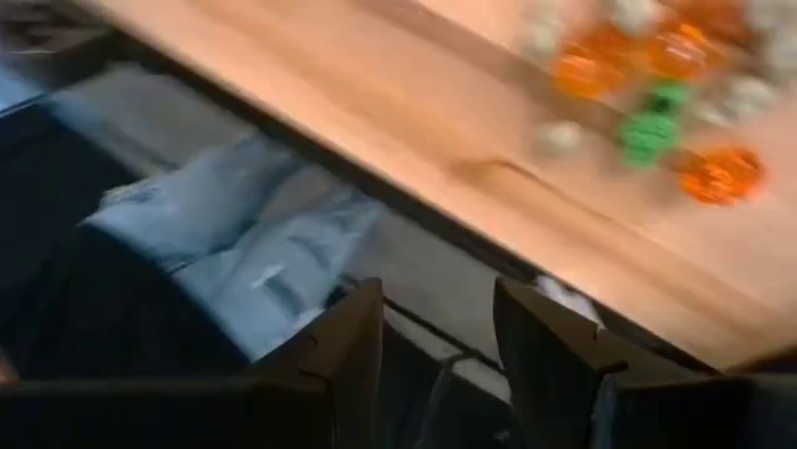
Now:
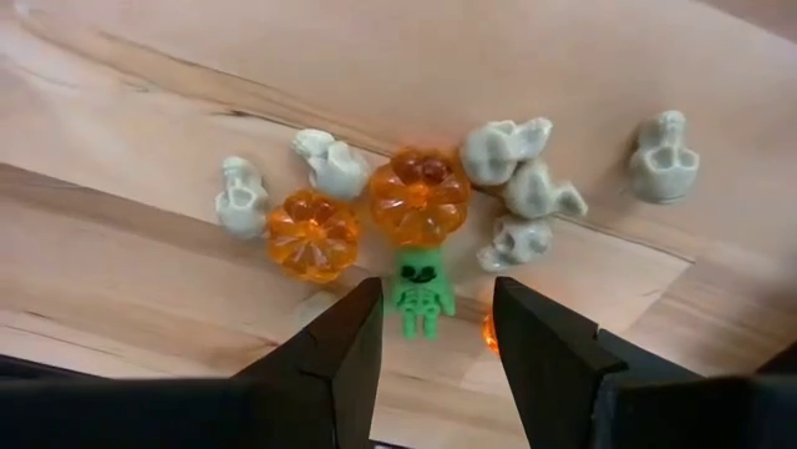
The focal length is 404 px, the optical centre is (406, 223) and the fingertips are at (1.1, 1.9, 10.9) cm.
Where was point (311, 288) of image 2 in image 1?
[562, 115]
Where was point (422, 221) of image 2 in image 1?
[683, 60]
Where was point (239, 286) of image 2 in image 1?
[501, 107]
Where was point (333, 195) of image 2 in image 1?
[623, 27]
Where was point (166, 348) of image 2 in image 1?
[425, 151]
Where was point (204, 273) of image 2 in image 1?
[482, 92]
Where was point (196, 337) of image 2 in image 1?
[452, 146]
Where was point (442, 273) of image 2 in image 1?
[676, 110]
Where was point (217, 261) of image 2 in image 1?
[496, 83]
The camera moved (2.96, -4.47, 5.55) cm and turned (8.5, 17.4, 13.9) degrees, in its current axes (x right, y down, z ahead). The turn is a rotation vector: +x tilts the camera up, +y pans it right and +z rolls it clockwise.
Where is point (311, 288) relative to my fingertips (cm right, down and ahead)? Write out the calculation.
Same point in image 1: (562, 115)
Lens distortion: small
With the camera's turn undone = (562, 115) rotated by (-8.5, -17.4, -13.9) degrees = (410, 164)
Shift in y = 164 − 288 = -124 px
Pixels from centre = 164 − 223 = -59 px
Depth = (focal length × move down − pixels from centre × move ahead) / shift = (404 × (-4.47) − (-59) × 5.55) / (-124) = (-1805.88 − (-327.45)) / (-124) = -1478.43 / (-124) = 11.9 cm
Right of the camera = (x − centre x) × depth / focal length = (311 − 406) × 11.9 / 404 = -2.8 cm
Down from the camera = (y − centre y) × depth / focal length = (288 − 223) × 11.9 / 404 = 1.9 cm
From the fingertips = (right, down, depth) − fingertips = (-2.8, 1.9, 11.9) − (1.1, 1.9, 10.9) = (-3.9, 0.0, 1.0) cm
Would the fingertips close on that exact spot? maybe
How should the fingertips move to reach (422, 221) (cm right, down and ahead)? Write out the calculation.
Same point in image 1: (683, 60)
Lens distortion: small
With the camera's turn undone = (683, 60) rotated by (-8.5, -17.4, -13.9) degrees = (491, 104)
Shift in y = 104 − 221 = -117 px
Pixels from centre = 104 − 223 = -119 px
Depth = (focal length × move down − pixels from centre × move ahead) / shift = (404 × (-4.47) − (-119) × 5.55) / (-117) = (-1805.88 − (-660.45)) / (-117) = -1145.43 / (-117) = 9.8 cm
Right of the camera = (x − centre x) × depth / focal length = (422 − 406) × 9.8 / 404 = 0.4 cm
Down from the camera = (y − centre y) × depth / focal length = (221 − 223) × 9.8 / 404 = 0.0 cm
From the fingertips = (right, down, depth) − fingertips = (0.4, 0.0, 9.8) − (1.1, 1.9, 10.9) = (-0.7, -1.9, -1.1) cm
Would the fingertips close on that exact spot? no
